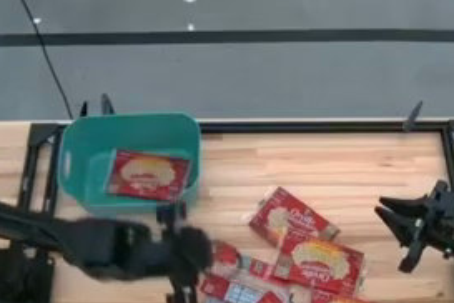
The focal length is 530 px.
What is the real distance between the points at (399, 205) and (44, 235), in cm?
57.7
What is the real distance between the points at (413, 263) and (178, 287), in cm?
37.9
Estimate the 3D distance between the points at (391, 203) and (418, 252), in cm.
12.2
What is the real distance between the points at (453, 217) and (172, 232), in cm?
44.7
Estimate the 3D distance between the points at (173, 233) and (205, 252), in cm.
8.7
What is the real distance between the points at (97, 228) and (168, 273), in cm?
11.6
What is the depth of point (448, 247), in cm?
87.1
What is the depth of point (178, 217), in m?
0.866
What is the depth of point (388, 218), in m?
0.902
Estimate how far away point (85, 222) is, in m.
0.725
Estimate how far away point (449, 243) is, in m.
0.866
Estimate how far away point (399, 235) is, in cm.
90.3
